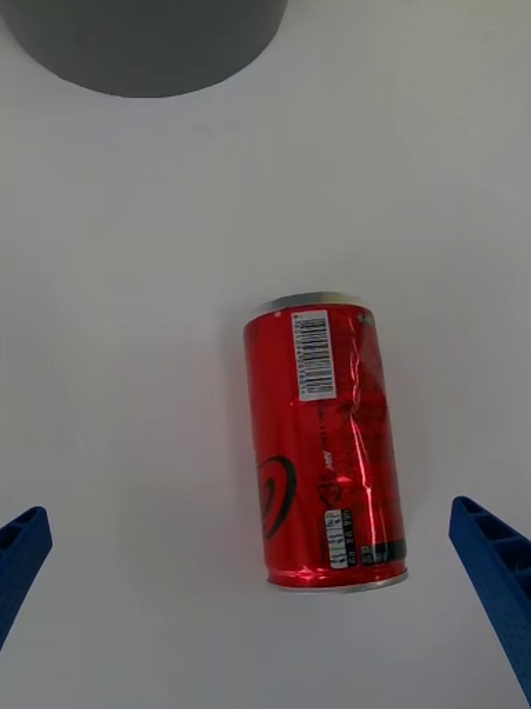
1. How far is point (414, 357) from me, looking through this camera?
24.8 centimeters
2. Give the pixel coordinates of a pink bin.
I can't spot any pink bin.
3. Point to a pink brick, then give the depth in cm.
This photo doesn't show any pink brick.
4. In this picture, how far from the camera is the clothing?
I can't spot any clothing.
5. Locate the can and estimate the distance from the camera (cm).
(327, 442), 18.8 centimeters
